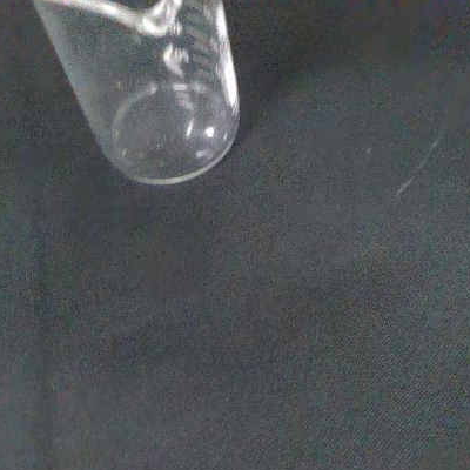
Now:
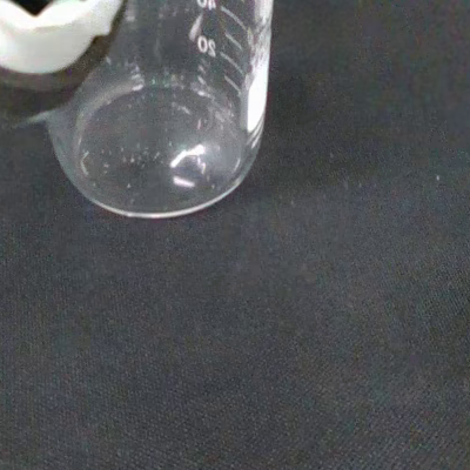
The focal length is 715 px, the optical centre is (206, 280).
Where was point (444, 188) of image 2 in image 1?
[377, 154]
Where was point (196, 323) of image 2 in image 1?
[188, 278]
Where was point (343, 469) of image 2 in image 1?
[280, 370]
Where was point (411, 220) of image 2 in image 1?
[348, 183]
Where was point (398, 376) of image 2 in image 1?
[324, 305]
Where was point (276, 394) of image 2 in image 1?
[239, 324]
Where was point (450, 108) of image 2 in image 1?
[392, 80]
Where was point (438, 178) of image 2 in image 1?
[374, 145]
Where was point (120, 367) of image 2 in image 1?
[138, 313]
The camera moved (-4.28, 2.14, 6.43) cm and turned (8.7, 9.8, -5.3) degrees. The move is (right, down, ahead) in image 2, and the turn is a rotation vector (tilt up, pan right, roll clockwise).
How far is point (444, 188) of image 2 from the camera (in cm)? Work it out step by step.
In image 1: (377, 154)
Lens distortion: small
With the camera's turn undone = (377, 154) rotated by (-8.7, -9.8, 5.3) degrees = (256, 276)
Parallax in x = 256 - 444 = -188 px
Pixels from centre = 256 - 206 = 50 px
Depth = (focal length · move right - pixels from centre · move ahead) / parallax = (715 · (-4.28) - 50 · 6.43) / (-188) = (-3060.2 - 321.5) / (-188) = -3381.7 / (-188) = 18.0 cm
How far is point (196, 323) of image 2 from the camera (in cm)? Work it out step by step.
In image 1: (188, 278)
Lens distortion: small
With the camera's turn undone = (188, 278) rotated by (-8.7, -9.8, 5.3) degrees = (58, 381)
Parallax in x = 58 - 196 = -138 px
Pixels from centre = 58 - 206 = -148 px
Depth = (focal length · move right - pixels from centre · move ahead) / parallax = (715 · (-4.28) - (-148) · 6.43) / (-138) = (-3060.2 - (-951.64)) / (-138) = -2108.56 / (-138) = 15.3 cm
